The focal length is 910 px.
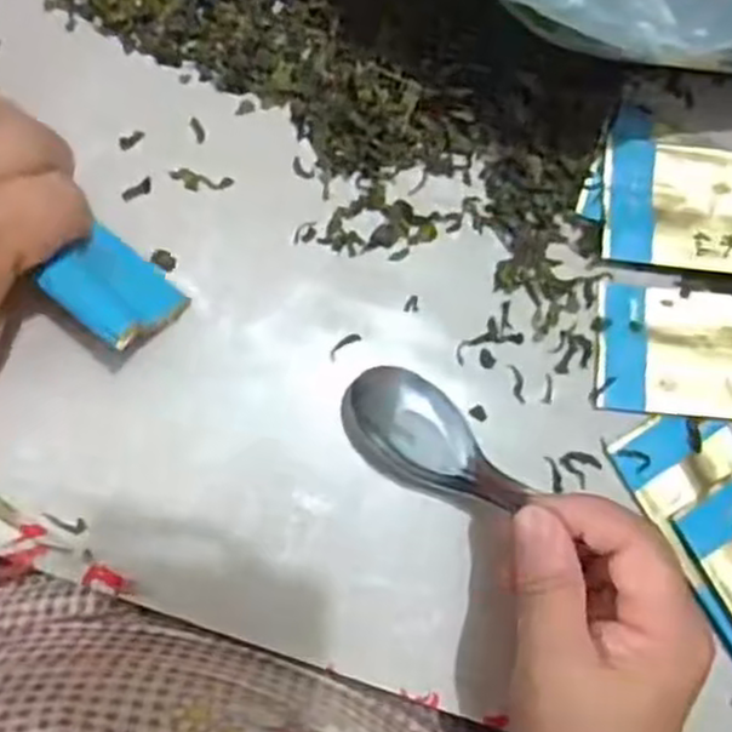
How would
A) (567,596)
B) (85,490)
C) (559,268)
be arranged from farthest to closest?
(559,268)
(85,490)
(567,596)

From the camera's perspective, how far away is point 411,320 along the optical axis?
0.37 meters

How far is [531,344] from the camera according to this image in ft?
1.23

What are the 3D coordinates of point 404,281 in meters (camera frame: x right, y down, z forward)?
(0.016, -0.034, 0.372)

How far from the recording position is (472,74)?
37.5 cm

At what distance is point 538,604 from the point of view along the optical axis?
304mm

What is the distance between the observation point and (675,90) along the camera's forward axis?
0.40m

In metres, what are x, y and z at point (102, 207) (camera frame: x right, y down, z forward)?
(-0.101, -0.061, 0.359)

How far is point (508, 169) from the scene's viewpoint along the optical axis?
380mm

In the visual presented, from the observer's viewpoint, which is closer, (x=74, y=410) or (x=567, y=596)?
(x=567, y=596)

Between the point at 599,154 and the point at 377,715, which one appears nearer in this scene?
the point at 377,715

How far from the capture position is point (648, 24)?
0.982 feet

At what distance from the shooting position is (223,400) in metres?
0.36

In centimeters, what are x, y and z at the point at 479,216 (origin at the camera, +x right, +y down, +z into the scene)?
(4.8, -6.3, 37.9)

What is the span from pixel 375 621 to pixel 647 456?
13.1cm

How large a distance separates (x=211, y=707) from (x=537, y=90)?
269 millimetres

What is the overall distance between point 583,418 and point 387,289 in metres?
0.10

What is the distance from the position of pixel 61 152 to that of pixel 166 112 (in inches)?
2.43

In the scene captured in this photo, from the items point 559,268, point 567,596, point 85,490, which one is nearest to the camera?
point 567,596

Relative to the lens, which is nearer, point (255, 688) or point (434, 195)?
point (255, 688)

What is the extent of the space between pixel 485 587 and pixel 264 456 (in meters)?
0.10

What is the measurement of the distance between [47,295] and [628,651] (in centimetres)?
22.6

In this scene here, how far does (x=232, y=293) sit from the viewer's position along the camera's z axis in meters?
0.36
